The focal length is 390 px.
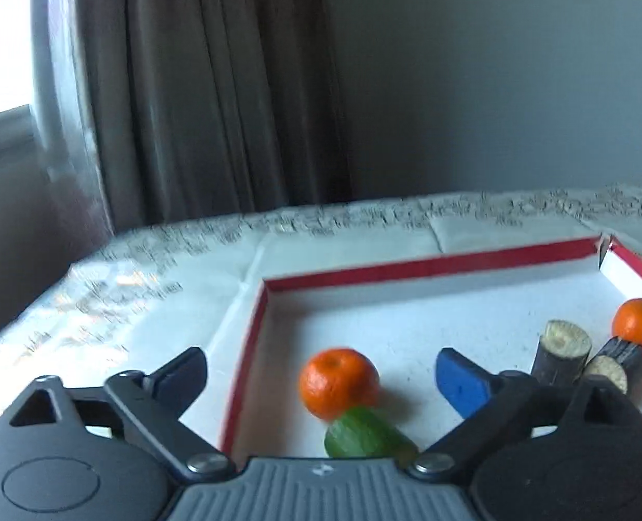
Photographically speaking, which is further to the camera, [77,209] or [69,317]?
[77,209]

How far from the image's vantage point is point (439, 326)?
274 mm

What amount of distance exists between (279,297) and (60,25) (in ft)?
2.104

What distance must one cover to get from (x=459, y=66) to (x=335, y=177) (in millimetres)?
546

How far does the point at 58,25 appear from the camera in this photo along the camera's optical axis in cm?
47.5

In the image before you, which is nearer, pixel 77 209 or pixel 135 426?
pixel 135 426

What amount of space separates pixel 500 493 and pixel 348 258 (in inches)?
14.11

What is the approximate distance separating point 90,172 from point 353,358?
23.18 inches

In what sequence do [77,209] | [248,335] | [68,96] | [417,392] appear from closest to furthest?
[417,392]
[248,335]
[68,96]
[77,209]

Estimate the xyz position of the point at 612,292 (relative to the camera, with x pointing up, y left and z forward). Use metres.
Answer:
(-0.028, -0.256, 0.269)

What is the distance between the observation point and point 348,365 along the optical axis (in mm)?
201

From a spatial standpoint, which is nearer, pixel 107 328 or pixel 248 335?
pixel 248 335

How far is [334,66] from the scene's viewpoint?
1.144 m

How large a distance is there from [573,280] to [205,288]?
35.5 cm

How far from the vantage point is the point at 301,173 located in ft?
3.715

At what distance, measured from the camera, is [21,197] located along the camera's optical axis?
58.2 cm

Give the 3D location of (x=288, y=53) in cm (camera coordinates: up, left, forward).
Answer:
(59.5, 9.5, 100.0)

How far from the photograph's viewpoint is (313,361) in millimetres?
208

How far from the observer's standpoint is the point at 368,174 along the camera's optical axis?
125.7 centimetres

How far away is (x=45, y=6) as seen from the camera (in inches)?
18.29

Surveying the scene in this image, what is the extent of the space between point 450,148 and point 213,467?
1166 millimetres

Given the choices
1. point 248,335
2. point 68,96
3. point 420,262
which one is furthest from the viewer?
point 68,96

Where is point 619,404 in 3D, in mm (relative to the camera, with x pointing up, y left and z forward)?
(-36, -75, 70)
